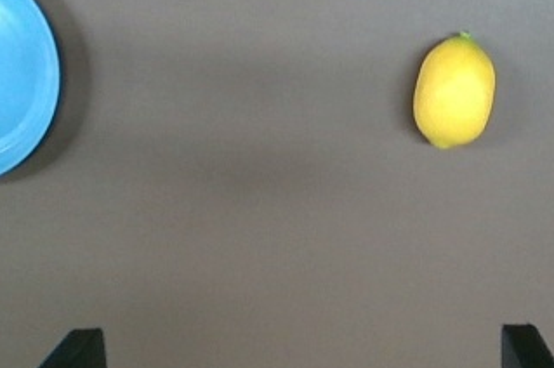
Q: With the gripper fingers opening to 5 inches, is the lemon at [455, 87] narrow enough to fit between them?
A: yes
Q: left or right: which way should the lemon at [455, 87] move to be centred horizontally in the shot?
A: left
